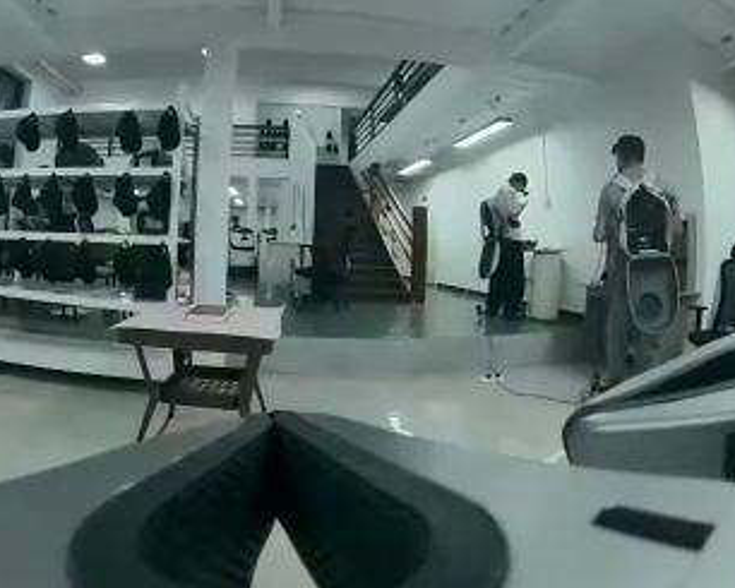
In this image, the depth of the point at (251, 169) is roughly 4.08 m.
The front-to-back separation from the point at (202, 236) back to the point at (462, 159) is 3.12 m.
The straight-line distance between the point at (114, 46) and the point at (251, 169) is 2.22 m.
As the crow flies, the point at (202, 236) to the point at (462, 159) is 4.41 m.
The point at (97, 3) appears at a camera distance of 1.68 m.
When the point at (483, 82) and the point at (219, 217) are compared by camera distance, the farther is the point at (483, 82).
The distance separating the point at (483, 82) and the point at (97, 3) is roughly 3.85 m.
